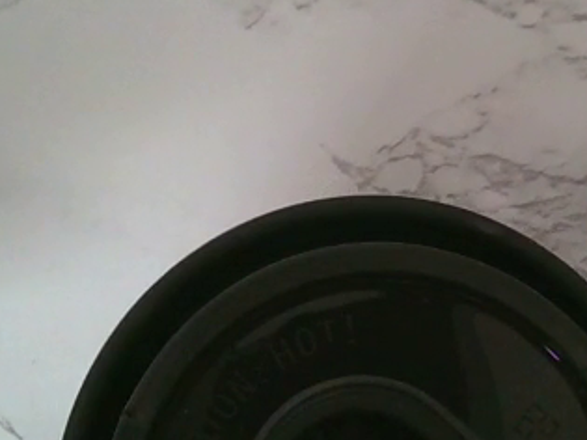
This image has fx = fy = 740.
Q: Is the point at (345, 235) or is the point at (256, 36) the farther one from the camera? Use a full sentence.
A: Of the two, the point at (345, 235) and the point at (256, 36), the farther is the point at (256, 36).
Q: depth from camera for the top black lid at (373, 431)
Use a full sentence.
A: The photo places the top black lid at (373, 431) at a depth of 8.8 centimetres.
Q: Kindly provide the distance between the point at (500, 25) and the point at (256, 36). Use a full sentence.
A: The distance separating the point at (500, 25) and the point at (256, 36) is roughly 6.5 centimetres.
